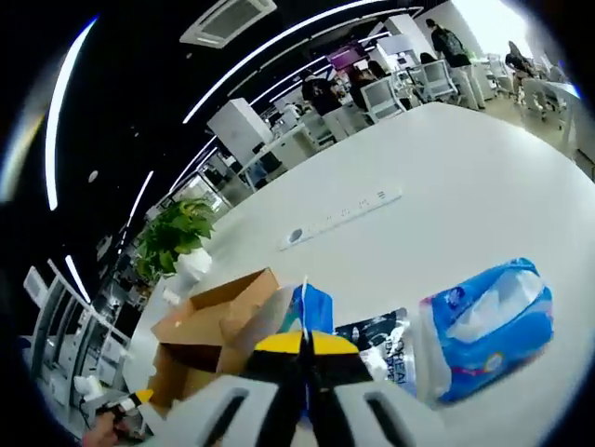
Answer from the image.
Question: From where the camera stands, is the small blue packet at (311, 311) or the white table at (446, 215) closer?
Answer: small blue packet

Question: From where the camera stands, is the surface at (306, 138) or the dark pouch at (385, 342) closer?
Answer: dark pouch at (385, 342)

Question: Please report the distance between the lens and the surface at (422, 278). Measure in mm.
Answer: 206

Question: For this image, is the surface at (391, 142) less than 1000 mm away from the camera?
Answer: Yes

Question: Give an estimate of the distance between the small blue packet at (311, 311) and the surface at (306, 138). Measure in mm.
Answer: 3444

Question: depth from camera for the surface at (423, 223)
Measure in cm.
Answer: 26

